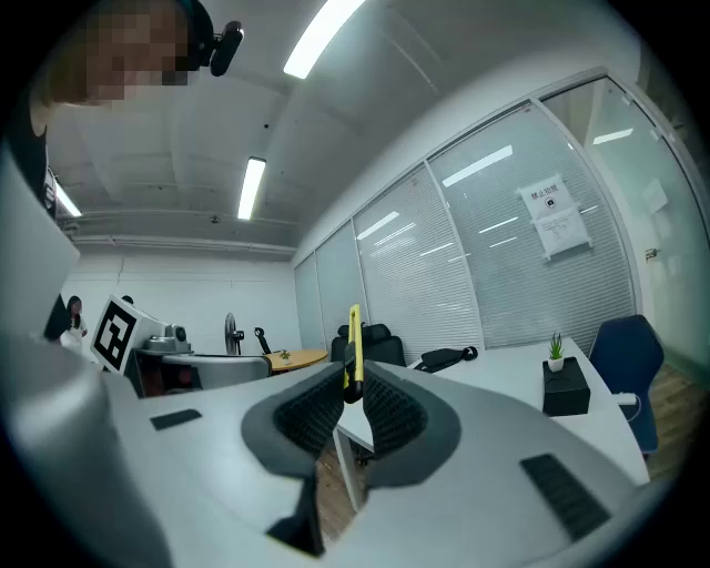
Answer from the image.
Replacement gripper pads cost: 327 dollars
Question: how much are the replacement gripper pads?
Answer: The replacement gripper pads cost 327 dollars.

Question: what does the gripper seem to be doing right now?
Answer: Holding a yellow utility knife

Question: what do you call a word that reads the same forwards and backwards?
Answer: It's called a palindrome.

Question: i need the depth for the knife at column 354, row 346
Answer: Somewhere near 0.13 metres.

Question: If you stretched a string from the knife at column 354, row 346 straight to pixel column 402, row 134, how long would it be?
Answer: Somewhere around 2.08 metres.

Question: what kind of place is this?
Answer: An office

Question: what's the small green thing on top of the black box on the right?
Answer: A small potted plant

